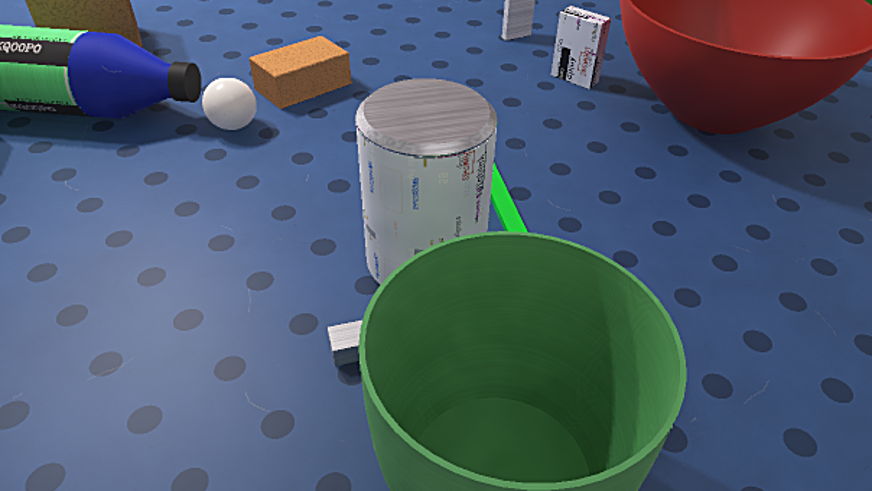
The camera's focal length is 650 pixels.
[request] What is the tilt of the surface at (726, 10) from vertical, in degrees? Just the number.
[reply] 28
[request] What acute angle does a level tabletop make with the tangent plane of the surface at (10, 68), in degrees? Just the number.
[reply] 60
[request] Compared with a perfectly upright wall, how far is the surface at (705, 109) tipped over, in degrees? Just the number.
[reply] 38
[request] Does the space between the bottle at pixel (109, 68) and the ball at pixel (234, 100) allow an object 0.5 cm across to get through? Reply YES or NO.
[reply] YES
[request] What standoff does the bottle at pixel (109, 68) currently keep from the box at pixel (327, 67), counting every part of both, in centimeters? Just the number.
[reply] 4.5
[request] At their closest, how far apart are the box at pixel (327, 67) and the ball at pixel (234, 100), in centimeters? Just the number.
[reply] 2.1
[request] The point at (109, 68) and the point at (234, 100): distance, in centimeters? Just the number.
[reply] 9.2
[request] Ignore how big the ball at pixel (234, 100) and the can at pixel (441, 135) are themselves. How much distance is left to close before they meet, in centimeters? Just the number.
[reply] 16.2
